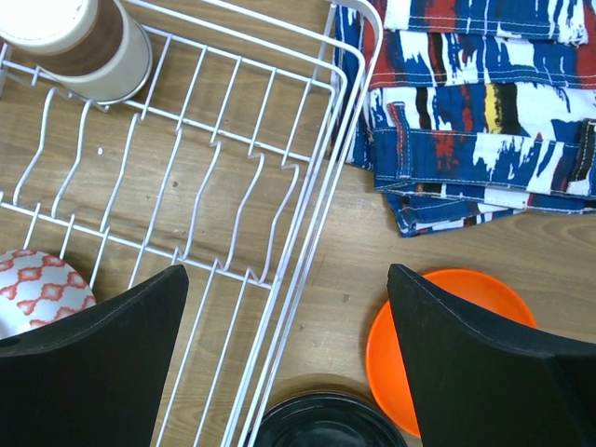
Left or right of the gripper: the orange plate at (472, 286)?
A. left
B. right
B
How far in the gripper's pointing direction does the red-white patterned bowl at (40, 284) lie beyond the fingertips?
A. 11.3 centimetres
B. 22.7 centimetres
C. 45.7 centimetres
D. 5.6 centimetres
D
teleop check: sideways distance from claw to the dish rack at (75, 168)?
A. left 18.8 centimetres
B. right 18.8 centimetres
A
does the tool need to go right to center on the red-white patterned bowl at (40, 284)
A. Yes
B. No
B
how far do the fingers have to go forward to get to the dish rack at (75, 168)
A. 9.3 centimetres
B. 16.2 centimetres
B
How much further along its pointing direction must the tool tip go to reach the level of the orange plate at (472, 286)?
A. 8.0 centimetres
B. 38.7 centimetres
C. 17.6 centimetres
A
